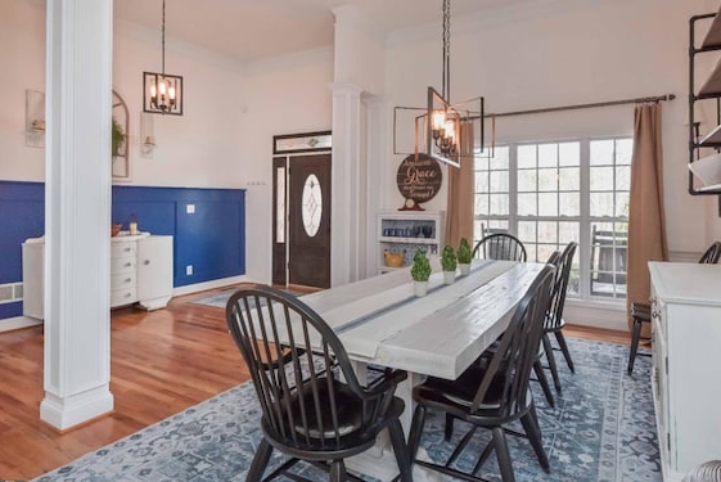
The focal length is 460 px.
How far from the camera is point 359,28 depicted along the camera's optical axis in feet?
16.5

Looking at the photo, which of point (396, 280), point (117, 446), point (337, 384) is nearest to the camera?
point (337, 384)

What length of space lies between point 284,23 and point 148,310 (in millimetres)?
3642

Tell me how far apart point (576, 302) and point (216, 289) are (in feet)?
14.8

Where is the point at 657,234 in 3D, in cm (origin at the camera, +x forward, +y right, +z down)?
(416, 264, -6)

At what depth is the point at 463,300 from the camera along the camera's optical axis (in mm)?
2336

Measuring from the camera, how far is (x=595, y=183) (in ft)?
15.2

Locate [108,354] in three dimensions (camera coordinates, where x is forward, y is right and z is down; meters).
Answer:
(2.66, -1.46, 0.65)

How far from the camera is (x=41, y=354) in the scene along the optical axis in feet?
12.1

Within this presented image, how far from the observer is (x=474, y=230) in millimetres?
5195

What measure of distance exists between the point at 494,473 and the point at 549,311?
46.7 inches

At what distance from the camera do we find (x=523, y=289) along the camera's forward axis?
264cm

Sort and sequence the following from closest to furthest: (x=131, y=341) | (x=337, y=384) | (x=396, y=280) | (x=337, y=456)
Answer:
(x=337, y=456) < (x=337, y=384) < (x=396, y=280) < (x=131, y=341)

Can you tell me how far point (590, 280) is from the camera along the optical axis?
4677 millimetres

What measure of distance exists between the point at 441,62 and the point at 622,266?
9.53ft

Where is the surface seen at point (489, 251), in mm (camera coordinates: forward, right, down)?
(4805, 1327, 105)

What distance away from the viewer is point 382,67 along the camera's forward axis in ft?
18.2

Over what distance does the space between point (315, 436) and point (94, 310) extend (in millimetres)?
1690

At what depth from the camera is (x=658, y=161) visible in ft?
13.7

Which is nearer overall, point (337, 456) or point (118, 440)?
point (337, 456)

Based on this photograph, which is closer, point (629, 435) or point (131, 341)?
point (629, 435)

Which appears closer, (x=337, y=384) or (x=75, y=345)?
(x=337, y=384)

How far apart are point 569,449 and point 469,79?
3.97m
